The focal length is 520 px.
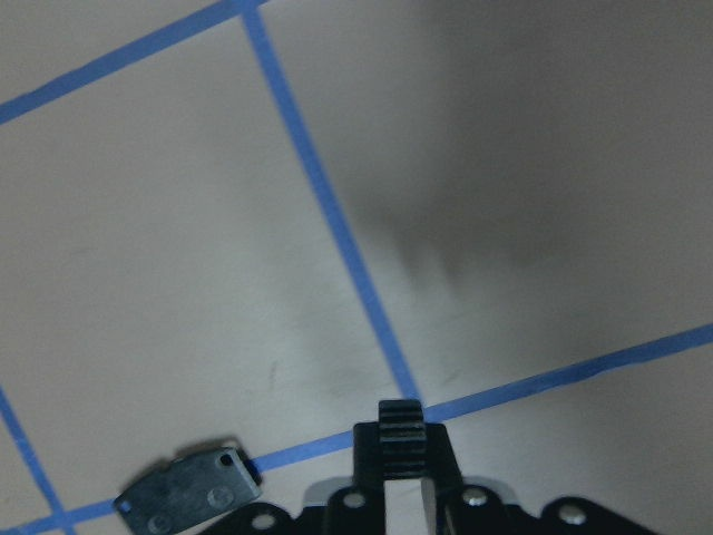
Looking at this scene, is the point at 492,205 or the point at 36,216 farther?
the point at 36,216

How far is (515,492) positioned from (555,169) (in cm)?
17.9

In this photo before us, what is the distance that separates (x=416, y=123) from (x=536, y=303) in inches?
4.42

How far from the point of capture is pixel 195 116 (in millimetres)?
269

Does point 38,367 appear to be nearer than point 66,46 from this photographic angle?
No

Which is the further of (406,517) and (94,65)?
(406,517)

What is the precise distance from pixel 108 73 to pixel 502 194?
0.214m

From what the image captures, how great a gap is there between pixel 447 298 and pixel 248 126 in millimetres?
137

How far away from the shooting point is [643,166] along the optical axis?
0.826 feet

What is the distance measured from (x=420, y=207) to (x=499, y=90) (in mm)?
68

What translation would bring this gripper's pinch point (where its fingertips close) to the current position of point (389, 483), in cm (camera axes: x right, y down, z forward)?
(0.4, 6.6, 13.6)

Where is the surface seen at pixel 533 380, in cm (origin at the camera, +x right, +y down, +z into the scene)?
(9.2, 6.1, 27.8)

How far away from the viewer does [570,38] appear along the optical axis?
24.4cm

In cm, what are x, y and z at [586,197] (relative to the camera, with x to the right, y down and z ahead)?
(11.2, -3.4, 25.7)

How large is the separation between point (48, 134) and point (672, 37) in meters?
0.320

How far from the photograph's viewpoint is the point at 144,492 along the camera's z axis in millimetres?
304

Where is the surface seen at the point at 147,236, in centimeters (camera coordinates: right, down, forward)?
(-11.8, -1.6, 28.4)

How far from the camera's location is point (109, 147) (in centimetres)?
27.7

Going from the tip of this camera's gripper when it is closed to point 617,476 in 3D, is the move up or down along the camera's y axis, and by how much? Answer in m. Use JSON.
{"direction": "down", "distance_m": 0.057}

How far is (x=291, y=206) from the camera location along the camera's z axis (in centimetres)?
27.3

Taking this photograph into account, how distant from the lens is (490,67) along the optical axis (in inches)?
9.86

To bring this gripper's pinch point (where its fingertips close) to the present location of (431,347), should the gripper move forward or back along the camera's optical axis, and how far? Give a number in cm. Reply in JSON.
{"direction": "forward", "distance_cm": 11.9}

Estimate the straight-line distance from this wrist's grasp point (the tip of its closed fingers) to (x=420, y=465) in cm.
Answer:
2.0

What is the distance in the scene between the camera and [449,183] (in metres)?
0.263

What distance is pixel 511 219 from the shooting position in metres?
0.263
